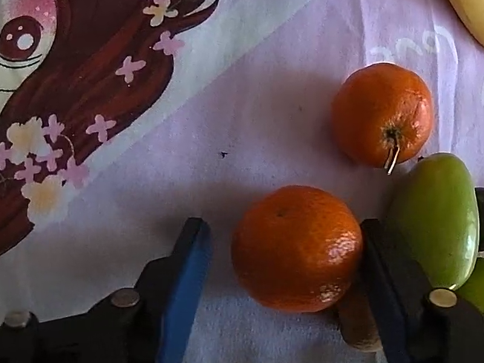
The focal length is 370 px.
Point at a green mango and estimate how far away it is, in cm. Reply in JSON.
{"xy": [434, 215], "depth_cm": 11.2}
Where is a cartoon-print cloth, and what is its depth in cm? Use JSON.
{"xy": [47, 63], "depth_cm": 11.8}
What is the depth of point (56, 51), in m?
0.120
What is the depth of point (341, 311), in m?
0.118
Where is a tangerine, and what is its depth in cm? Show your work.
Location: (296, 245)
Edges: (232, 248), (361, 248)
Size in the image = 361 - 232 = 129 px
True size ≈ 3.8 cm
Depth = focal length × true size / size in the image = 370 × 3.8 / 129 = 10.9 cm
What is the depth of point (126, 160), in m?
0.119
